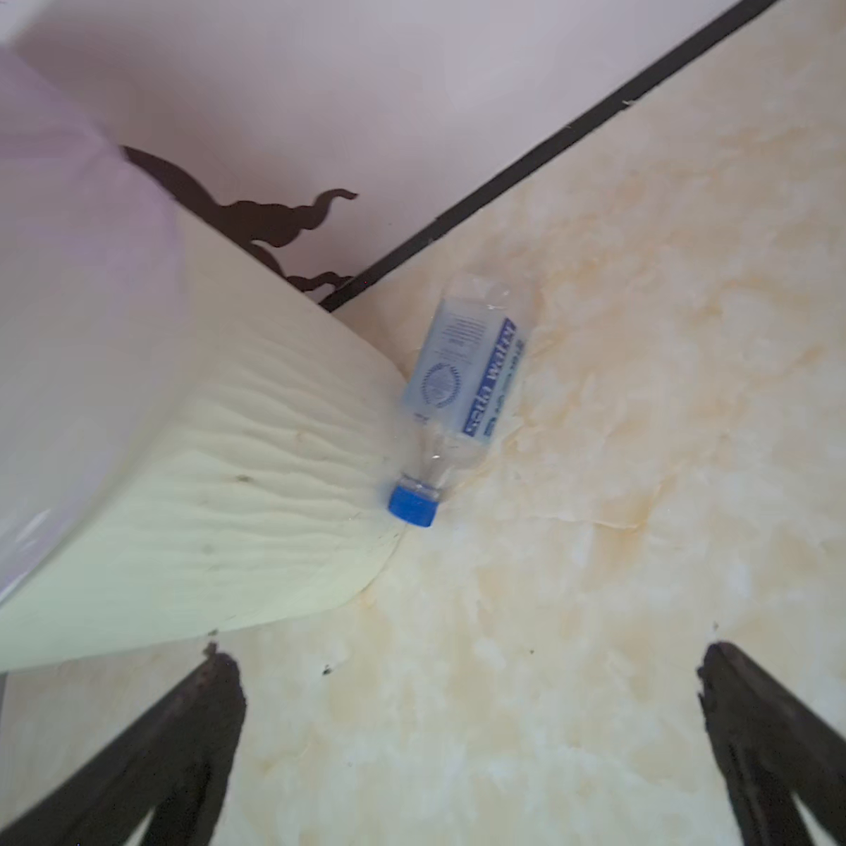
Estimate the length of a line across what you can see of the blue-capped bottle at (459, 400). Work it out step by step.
Physical size ≈ 6.7 cm
Opposite edges: (409, 380), (502, 417)
Size in the image = √((502 - 409)² + (417 - 380)²) = 100 px
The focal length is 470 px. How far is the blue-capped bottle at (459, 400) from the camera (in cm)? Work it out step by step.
Depth = focal length · physical size / size in the image = 470 · 6.7 / 100 = 31.5 cm
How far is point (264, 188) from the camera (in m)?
0.407
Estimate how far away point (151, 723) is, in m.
0.074
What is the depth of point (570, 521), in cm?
29.8
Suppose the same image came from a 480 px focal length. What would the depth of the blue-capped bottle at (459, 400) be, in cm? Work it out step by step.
Depth = focal length · physical size / size in the image = 480 · 6.7 / 100 = 32.2 cm
